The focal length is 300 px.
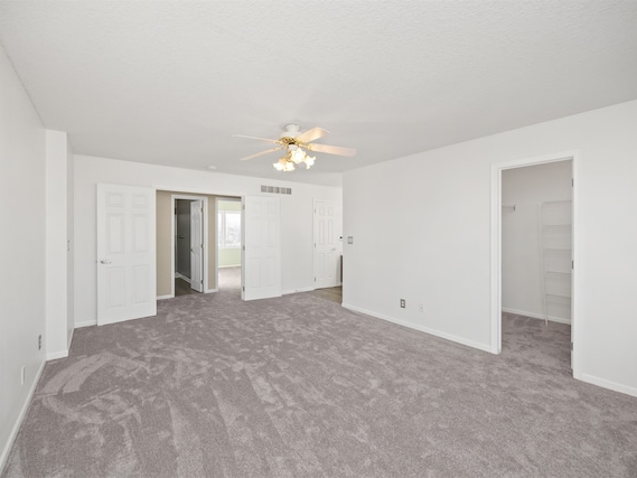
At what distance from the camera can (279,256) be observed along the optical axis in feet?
20.5

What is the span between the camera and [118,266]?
4496mm

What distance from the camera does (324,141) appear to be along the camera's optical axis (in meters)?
3.63

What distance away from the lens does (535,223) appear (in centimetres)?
490

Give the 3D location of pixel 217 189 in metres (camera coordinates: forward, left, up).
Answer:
(5.61, 1.92, 0.93)

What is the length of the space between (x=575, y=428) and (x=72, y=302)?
18.0ft

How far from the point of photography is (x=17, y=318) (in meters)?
2.08

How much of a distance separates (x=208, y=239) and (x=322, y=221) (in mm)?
2655

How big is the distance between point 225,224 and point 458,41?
9454 mm

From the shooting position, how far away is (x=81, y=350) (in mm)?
3358

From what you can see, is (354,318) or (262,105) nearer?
(262,105)

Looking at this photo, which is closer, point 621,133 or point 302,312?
point 621,133

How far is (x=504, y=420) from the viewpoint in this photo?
2239mm

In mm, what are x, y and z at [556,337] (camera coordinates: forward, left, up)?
(3965, -3078, -1274)

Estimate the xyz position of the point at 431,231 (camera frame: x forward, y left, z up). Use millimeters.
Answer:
(4138, -1538, 109)

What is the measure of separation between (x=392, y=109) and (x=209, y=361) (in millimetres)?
3100

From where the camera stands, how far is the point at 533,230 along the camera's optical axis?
16.2ft

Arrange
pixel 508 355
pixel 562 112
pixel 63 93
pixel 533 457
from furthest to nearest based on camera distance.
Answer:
pixel 508 355 → pixel 562 112 → pixel 63 93 → pixel 533 457

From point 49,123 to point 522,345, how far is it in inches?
231

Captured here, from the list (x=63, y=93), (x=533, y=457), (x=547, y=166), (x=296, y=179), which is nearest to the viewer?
(x=533, y=457)

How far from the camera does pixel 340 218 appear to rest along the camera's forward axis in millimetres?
7465

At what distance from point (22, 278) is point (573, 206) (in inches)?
190

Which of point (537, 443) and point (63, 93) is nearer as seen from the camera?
point (537, 443)
